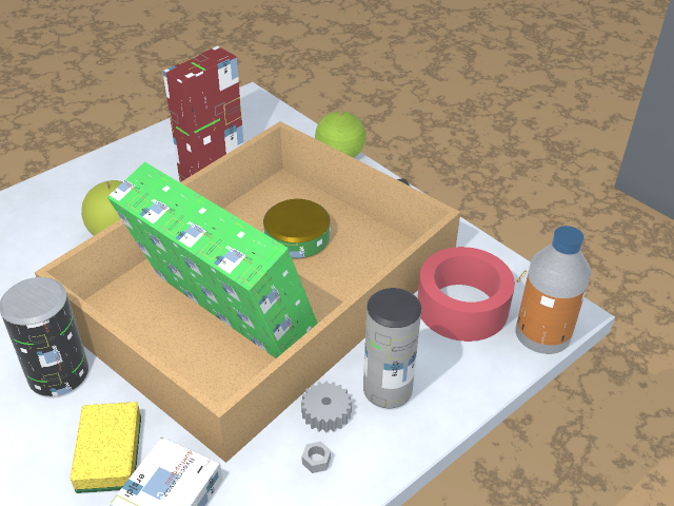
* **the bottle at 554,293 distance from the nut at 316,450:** 29.6 cm.
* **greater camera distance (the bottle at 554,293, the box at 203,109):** The box.
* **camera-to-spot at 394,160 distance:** 221.8 cm.
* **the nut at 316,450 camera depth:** 82.4 cm.
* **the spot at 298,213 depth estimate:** 104.8 cm.
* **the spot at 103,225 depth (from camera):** 101.3 cm.
